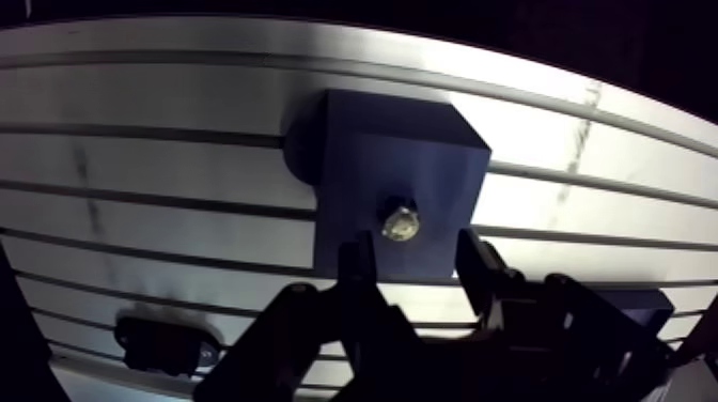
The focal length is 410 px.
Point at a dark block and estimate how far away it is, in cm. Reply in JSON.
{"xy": [407, 152], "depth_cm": 17.4}
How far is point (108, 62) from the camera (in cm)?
21.3
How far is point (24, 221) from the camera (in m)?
0.269
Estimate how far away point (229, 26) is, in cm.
20.7
